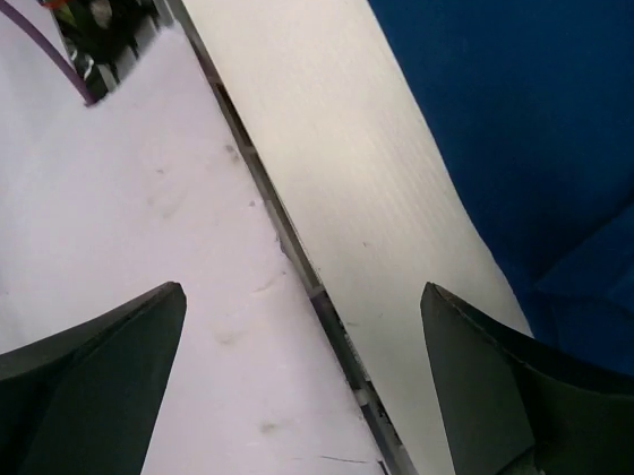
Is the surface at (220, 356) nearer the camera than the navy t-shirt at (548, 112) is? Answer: no
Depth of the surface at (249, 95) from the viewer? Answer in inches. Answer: ~10.1 inches
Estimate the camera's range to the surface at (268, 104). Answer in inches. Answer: ~9.9 inches
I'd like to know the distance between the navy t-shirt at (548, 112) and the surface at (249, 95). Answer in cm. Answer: ~15.9 centimetres
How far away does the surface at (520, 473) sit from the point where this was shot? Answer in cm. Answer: ~7.6 centimetres
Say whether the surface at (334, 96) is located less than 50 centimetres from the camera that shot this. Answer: yes
